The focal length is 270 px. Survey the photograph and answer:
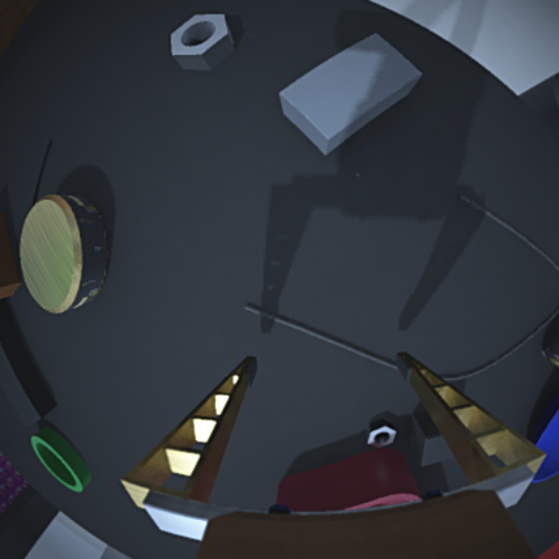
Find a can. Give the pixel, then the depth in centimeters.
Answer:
[63,252], 13.9 centimeters

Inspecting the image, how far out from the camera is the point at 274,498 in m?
0.197

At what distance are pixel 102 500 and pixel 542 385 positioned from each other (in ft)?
1.882

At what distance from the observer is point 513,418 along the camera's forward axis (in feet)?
0.524

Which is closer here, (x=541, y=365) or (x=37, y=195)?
(x=541, y=365)

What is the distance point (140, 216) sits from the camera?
16.5cm

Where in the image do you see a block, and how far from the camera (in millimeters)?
(427, 440), 137 millimeters

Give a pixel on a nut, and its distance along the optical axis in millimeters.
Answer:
(382, 436), 170 millimeters

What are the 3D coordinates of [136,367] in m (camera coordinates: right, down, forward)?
(-0.114, 0.068, 0.186)

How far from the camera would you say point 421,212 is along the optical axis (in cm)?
14.5

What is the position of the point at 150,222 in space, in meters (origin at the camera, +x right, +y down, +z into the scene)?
(-0.087, -0.038, 0.165)

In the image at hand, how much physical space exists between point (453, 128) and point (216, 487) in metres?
0.356

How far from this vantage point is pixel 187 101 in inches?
5.86

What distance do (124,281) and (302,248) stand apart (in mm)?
128

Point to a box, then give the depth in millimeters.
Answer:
[348,92], 112 millimeters

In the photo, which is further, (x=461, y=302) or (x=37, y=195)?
(x=37, y=195)

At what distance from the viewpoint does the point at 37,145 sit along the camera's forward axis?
0.167 meters

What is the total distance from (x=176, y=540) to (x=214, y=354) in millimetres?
349

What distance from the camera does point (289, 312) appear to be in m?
0.164

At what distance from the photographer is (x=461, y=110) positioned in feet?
0.421

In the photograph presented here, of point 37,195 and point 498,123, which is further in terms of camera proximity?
point 37,195
